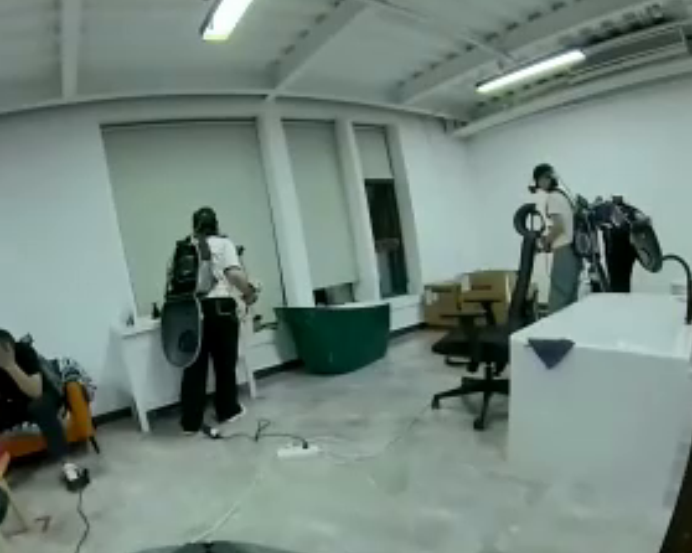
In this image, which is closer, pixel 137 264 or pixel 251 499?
pixel 251 499

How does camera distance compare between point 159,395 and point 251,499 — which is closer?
point 251,499

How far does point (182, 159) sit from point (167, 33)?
109.8 centimetres

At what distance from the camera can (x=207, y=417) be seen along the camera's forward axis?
2406 mm

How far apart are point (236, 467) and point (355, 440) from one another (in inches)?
26.79

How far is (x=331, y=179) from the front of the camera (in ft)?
14.321

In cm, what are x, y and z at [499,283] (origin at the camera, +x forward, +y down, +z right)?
(403.9, 4.3, 159.0)

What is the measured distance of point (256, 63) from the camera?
3311mm

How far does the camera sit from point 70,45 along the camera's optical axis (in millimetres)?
1822

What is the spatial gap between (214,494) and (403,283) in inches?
153.87

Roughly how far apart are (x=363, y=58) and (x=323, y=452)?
361.9cm

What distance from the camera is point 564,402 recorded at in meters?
1.482

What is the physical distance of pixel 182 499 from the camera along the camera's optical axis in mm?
1406

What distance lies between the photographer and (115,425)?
2.317 meters

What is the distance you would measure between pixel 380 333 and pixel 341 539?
2497mm

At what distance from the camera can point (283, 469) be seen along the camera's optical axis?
168.8 cm

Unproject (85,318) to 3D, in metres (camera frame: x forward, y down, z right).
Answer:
(2.356, 0.256, -1.937)

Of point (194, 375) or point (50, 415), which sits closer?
point (50, 415)

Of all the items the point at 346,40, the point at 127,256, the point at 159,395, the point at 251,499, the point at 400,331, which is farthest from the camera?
the point at 400,331

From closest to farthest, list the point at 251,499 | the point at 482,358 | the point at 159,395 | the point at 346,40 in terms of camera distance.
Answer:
1. the point at 251,499
2. the point at 482,358
3. the point at 159,395
4. the point at 346,40

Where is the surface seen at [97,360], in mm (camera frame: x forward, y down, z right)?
(2376, 600, -1868)

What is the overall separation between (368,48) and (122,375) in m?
3.702

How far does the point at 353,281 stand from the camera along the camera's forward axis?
14.677ft
